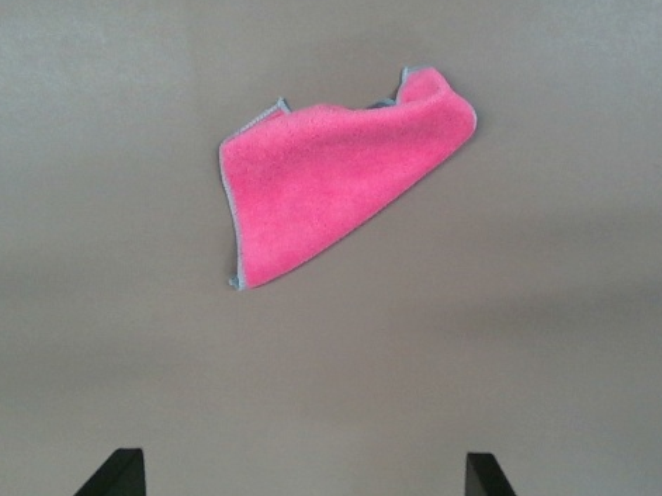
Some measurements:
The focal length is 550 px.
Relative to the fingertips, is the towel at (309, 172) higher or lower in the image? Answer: Higher.
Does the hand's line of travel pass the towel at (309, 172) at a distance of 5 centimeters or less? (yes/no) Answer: No.
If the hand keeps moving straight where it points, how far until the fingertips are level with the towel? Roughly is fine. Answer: Roughly 36 centimeters.
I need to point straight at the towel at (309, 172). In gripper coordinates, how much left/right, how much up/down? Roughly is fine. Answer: Left: 2 centimeters / up: 11 centimeters.
